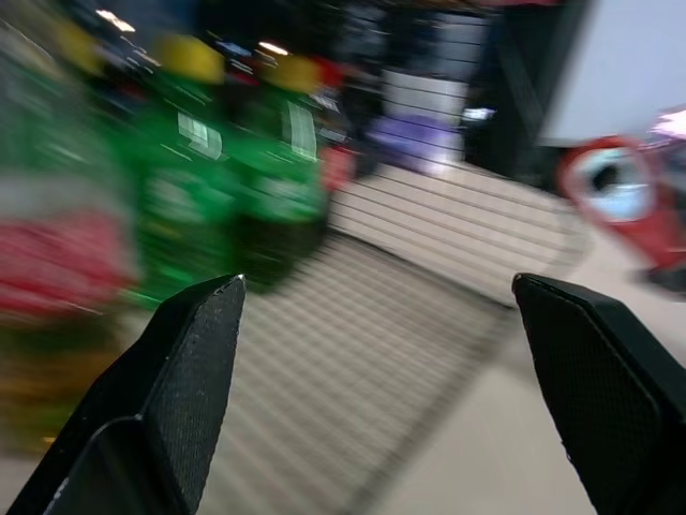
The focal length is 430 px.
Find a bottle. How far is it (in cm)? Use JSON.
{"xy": [187, 181], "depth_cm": 23.7}
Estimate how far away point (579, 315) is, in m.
0.075
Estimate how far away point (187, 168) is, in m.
0.236
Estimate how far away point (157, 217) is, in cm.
23.8
